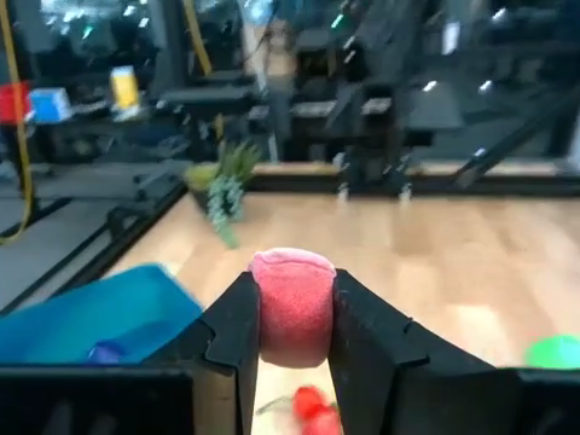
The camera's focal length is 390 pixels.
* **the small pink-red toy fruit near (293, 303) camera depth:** 3.5 in.
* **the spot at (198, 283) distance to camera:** 19.1 in.
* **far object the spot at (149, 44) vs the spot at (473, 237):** The spot at (149, 44).
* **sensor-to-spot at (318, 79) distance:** 19.2 in.
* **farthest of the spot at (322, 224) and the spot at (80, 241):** The spot at (80, 241).
